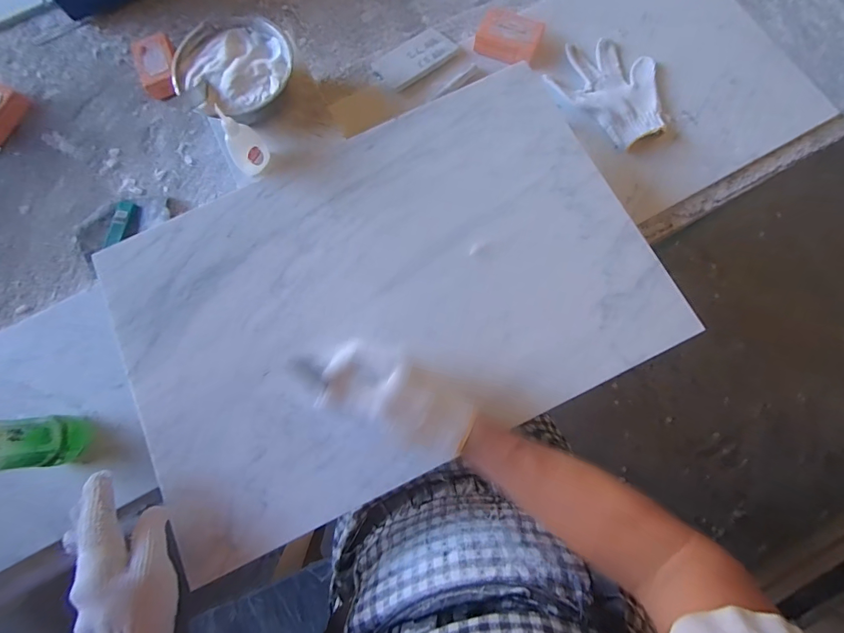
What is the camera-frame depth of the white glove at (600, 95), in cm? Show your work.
Opposite edges: (567, 43), (665, 129)
True span across the line of sight ≈ 19.3 cm
Apparent span = √((665 − 567)² + (129 − 43)²) = 130 px
Focal length ≈ 380 px
Depth = focal length × true span / apparent span = 380 × 19.3 / 130 = 56.4 cm
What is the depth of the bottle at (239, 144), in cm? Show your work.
Opposite edges: (215, 103), (261, 172)
True span across the line of sight ≈ 9.6 cm
Apparent span = √((261 − 215)² + (172 − 103)²) = 83 px
Depth = focal length × true span / apparent span = 380 × 9.6 / 83 = 44.0 cm
